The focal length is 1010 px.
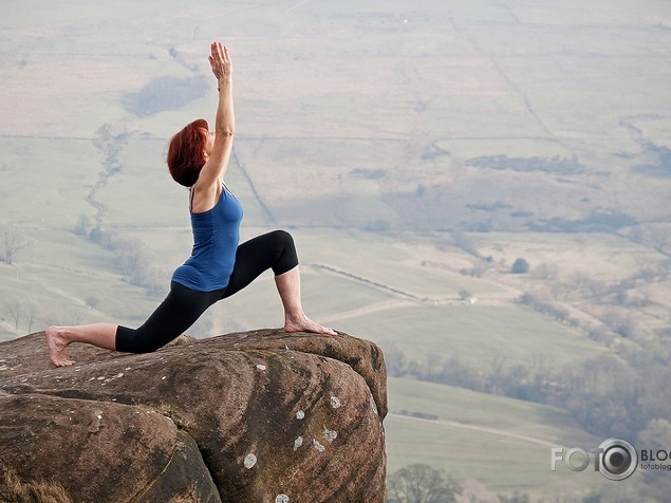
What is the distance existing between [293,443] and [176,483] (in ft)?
5.31

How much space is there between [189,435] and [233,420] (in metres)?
0.51

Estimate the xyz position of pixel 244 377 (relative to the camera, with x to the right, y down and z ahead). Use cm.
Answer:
(-97, 135, 1075)

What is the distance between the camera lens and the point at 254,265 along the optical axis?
12.7 metres

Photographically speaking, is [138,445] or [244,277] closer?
[138,445]

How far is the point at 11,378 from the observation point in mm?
12007

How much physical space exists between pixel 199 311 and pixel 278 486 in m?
2.53

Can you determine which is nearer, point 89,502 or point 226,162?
point 89,502

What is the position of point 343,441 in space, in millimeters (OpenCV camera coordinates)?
(94, 2114, 11205)

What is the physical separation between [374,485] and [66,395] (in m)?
3.63

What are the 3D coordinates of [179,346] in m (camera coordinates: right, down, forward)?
(-2.05, 1.24, 13.15)

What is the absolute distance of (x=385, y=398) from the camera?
13.1 metres

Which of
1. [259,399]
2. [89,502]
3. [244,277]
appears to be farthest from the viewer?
[244,277]

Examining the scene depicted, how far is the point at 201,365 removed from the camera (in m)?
10.8

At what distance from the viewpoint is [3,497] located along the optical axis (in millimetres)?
8712

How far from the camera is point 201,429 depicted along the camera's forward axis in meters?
10.1

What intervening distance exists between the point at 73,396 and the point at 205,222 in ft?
8.12

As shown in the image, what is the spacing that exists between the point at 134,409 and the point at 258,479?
1499mm

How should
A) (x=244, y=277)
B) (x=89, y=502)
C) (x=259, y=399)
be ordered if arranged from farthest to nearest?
1. (x=244, y=277)
2. (x=259, y=399)
3. (x=89, y=502)

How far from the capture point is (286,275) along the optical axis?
42.7 ft

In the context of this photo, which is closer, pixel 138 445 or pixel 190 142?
pixel 138 445

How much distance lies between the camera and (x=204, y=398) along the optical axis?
34.0 feet

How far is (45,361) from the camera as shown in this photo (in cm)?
1291
